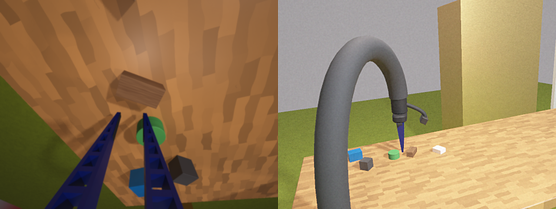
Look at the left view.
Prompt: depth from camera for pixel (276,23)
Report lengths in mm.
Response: 92 millimetres.

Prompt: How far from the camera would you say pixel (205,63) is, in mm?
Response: 110 millimetres.

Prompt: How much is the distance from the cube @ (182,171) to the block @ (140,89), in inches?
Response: 6.0 inches.

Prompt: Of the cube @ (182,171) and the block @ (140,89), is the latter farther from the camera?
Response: Nope.

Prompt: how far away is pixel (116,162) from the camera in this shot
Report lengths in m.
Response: 0.211 metres.

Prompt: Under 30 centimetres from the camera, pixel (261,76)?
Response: Yep.

